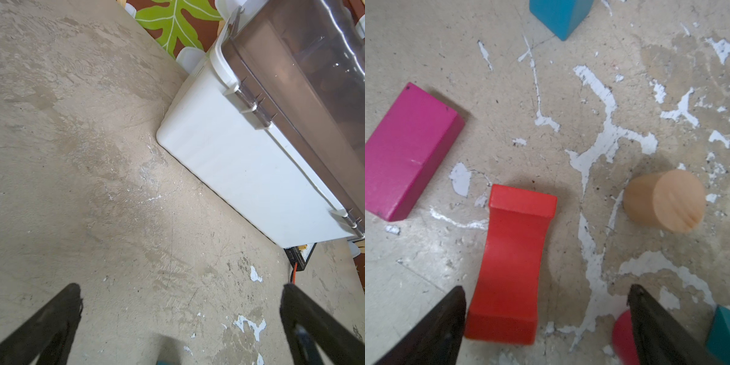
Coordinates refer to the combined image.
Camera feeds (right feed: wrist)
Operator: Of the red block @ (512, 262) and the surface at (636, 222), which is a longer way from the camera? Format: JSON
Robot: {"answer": "surface at (636, 222)"}
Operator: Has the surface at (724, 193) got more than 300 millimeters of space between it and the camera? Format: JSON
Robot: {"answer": false}
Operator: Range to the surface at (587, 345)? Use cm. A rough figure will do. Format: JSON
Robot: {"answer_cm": 12}
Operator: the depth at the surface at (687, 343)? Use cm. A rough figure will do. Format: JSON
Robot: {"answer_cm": 6}
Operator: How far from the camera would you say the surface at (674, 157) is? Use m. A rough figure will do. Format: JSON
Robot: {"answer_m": 0.14}
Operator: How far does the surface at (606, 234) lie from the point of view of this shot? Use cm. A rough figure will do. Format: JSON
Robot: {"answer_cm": 13}
